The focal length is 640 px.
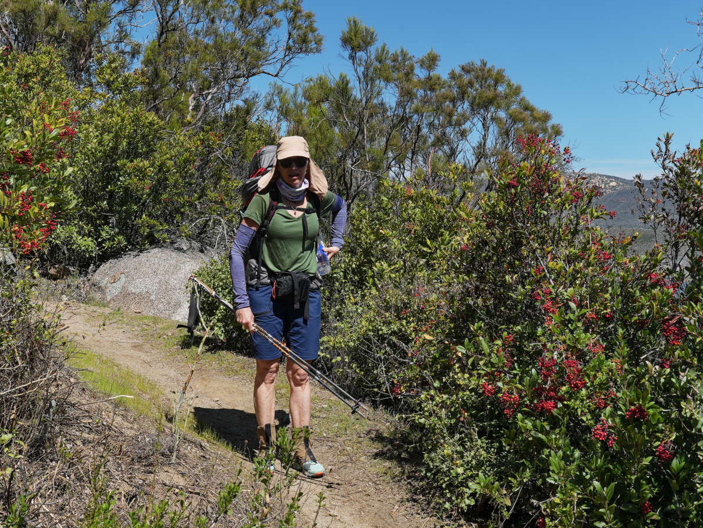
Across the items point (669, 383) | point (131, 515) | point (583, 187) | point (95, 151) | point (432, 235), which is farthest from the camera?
point (95, 151)

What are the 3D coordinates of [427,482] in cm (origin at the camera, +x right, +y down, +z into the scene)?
(48, 136, 406)

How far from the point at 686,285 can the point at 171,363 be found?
215 inches

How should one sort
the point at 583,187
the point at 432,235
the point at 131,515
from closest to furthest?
the point at 131,515, the point at 583,187, the point at 432,235

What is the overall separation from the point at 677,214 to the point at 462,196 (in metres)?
2.63

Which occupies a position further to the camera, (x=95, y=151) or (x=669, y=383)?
(x=95, y=151)

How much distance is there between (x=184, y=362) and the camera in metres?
7.08

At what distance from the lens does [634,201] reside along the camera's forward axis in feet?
12.0

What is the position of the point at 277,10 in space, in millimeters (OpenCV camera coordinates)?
(-2049, -7027, 17353)

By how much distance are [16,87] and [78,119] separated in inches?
261

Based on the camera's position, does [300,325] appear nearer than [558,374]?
No

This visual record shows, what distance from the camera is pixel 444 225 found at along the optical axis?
18.8 ft

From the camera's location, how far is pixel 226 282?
25.8ft

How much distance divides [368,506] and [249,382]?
9.41 feet

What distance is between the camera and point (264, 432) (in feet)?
12.9

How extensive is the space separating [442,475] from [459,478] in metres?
0.16

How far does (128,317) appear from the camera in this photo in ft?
29.8

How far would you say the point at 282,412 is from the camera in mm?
5092

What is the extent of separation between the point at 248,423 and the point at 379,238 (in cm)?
243

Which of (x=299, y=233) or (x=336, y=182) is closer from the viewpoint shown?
(x=299, y=233)

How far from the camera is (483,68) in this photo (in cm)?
1778

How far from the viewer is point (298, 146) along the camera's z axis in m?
3.69

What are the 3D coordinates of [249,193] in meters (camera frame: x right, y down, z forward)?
(-0.61, -0.43, 3.86)
